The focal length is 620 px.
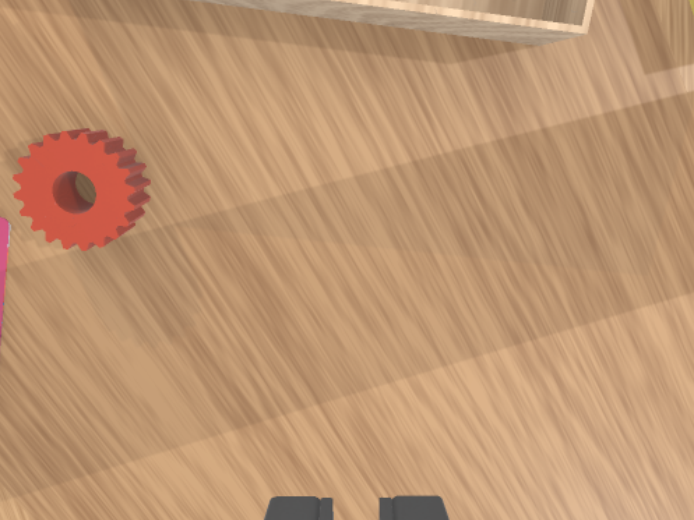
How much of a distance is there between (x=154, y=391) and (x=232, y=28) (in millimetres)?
143

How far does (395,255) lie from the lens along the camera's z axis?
0.786 ft

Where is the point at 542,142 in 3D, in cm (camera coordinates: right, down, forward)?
(7.2, -4.3, 23.1)

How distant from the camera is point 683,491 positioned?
0.272 m

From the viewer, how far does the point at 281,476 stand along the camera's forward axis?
10.30 inches

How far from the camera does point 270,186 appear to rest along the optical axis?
0.757 feet

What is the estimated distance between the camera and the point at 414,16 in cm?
18.8

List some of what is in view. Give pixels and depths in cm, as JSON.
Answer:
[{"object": "gear", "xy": [62, 194], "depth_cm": 21.5}]

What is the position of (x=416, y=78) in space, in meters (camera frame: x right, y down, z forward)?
(0.025, -0.065, 0.224)

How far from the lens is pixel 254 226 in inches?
9.22

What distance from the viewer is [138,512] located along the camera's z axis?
26.3 centimetres

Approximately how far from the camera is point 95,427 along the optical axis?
9.92 inches

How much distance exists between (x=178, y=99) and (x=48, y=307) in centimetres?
9.5
